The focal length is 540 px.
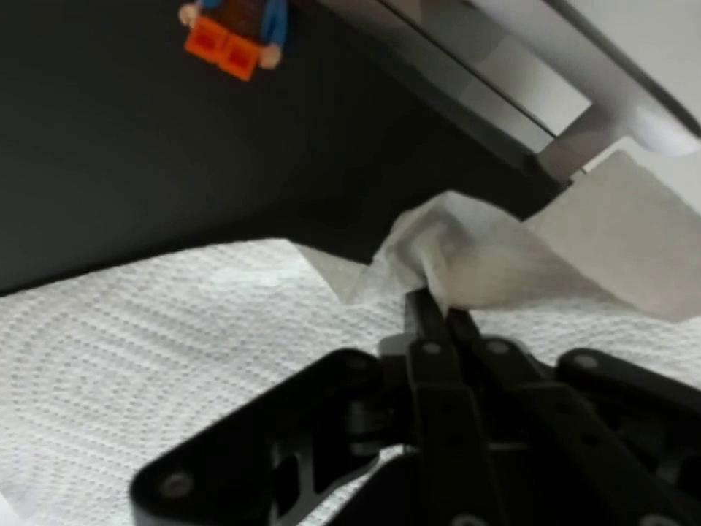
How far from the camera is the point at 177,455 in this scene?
9.1 centimetres

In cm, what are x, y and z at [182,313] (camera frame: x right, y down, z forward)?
(-5.3, 1.6, 16.8)

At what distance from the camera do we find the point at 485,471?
8.0 centimetres

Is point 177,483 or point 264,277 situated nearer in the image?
point 177,483

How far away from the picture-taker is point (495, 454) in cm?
9.6

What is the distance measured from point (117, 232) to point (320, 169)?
0.063 meters

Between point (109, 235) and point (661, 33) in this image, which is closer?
point (109, 235)

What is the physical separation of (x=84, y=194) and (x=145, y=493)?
0.098m

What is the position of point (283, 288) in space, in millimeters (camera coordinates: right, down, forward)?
(-21, 8, 166)

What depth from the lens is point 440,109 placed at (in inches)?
5.73

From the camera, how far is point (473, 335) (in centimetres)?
13.9

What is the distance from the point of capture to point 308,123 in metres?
0.144

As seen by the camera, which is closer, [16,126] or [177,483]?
[177,483]

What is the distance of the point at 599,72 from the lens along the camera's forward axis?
5.40 inches

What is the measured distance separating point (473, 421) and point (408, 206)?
0.248 feet

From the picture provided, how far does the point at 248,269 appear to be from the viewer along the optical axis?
162mm

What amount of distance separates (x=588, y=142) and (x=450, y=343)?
0.073 m
